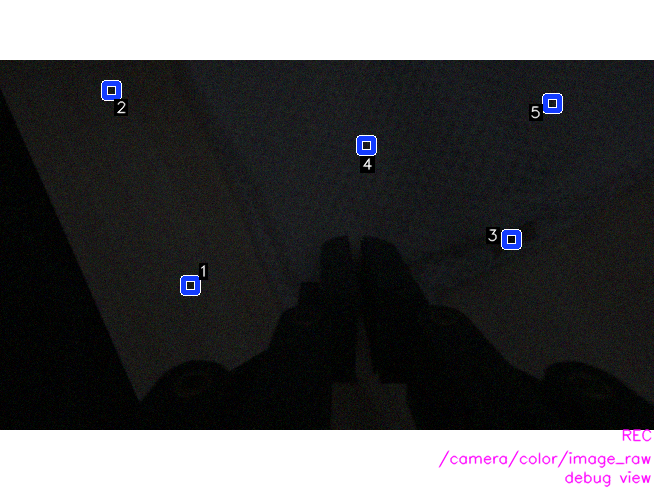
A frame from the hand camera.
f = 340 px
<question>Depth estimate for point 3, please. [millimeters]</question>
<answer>95 millimetres</answer>
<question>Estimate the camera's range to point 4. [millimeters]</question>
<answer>108 millimetres</answer>
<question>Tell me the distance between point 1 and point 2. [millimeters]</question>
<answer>87 millimetres</answer>
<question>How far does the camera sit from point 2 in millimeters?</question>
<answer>134 millimetres</answer>
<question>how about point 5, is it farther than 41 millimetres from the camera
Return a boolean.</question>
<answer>True</answer>
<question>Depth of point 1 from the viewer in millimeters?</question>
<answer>119 millimetres</answer>
